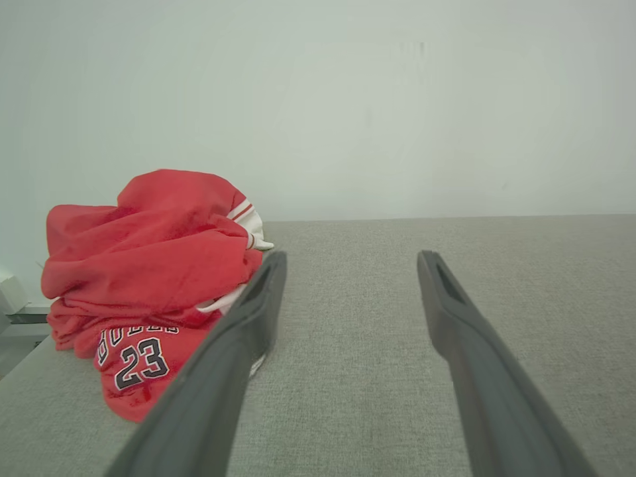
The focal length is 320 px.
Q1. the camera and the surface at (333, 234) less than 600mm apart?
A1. yes

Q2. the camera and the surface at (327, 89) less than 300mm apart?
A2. no

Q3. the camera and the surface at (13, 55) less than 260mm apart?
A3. no

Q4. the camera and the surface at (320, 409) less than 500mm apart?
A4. yes

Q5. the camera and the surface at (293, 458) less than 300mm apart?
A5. yes

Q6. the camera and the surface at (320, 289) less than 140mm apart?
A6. no

